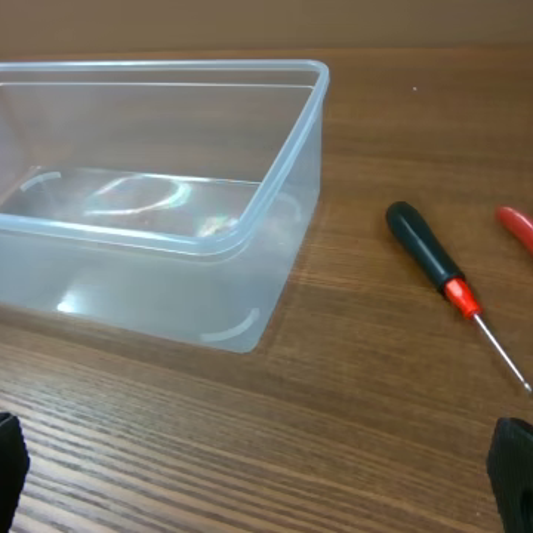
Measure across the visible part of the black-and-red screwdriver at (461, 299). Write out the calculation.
Physical size ≈ 14.2 cm
Edges: (392, 204), (528, 392)
Apparent size = √((528 − 392)² + (392 − 204)²) = 232 px
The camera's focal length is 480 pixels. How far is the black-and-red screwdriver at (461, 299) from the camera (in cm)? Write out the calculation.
Distance = focal length × physical size / apparent size = 480 × 14.2 / 232 = 29.4 cm
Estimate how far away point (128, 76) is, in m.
0.361
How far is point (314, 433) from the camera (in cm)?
23.8
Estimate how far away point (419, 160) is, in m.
0.387
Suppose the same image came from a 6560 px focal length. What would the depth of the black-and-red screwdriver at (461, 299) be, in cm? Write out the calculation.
Distance = focal length × physical size / apparent size = 6560 × 14.2 / 232 = 401.5 cm
